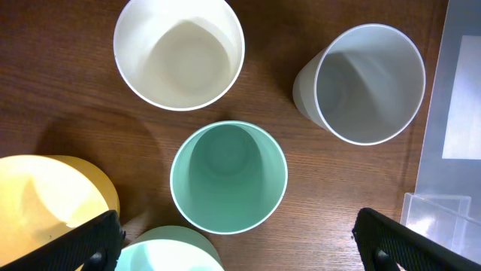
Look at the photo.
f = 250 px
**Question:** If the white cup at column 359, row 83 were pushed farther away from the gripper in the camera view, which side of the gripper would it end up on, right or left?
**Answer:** right

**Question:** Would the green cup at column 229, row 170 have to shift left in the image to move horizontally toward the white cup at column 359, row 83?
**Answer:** no

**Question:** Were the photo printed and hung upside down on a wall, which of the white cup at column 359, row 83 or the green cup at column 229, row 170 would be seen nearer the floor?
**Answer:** the white cup

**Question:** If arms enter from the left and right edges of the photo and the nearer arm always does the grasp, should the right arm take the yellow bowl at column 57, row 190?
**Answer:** no

